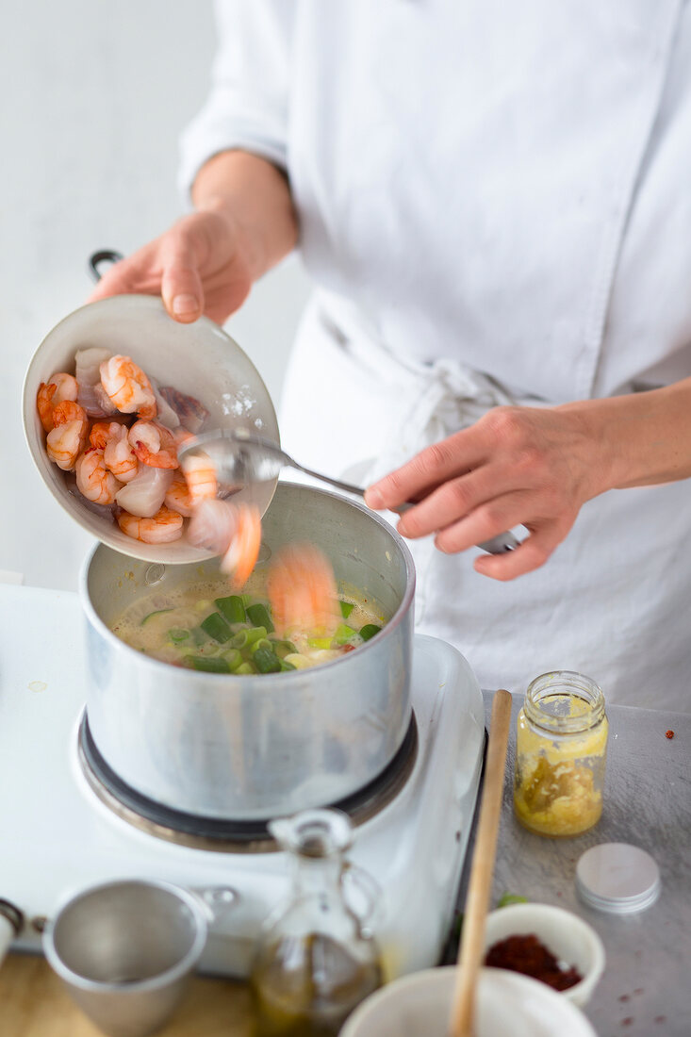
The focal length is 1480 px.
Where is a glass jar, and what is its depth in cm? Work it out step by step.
Location: (559, 755)
Endpoints: (555, 833), (566, 670)
Size in the image = sqrt((566 - 555)^2 + (833 - 670)^2) = 163 px
Actual size: about 9.2 cm
Distance = focal length * actual size / size in the image = 1480 * 9.2 / 163 = 83.5 cm
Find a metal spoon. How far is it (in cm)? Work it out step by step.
Location: (271, 459)
Endpoints: (187, 441), (517, 547)
Size in the image = sqrt((517 - 187)^2 + (547 - 441)^2) = 347 px
Actual size: about 20.4 cm
Distance = focal length * actual size / size in the image = 1480 * 20.4 / 347 = 87.0 cm
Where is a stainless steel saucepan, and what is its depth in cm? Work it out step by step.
Location: (255, 713)
Endpoints: (103, 756), (411, 607)
Size in the image = sqrt((411 - 103)^2 + (756 - 607)^2) = 342 px
Actual size: about 17.5 cm
Distance = focal length * actual size / size in the image = 1480 * 17.5 / 342 = 75.7 cm
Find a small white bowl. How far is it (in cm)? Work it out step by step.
Location: (168, 364)
Endpoints: (121, 296), (202, 559)
Size in the image = sqrt((202 - 121)^2 + (559 - 296)^2) = 275 px
Actual size: about 16.9 cm
Distance = focal length * actual size / size in the image = 1480 * 16.9 / 275 = 91.0 cm
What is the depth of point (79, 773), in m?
0.81
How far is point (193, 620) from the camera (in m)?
0.91
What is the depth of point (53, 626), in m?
0.93
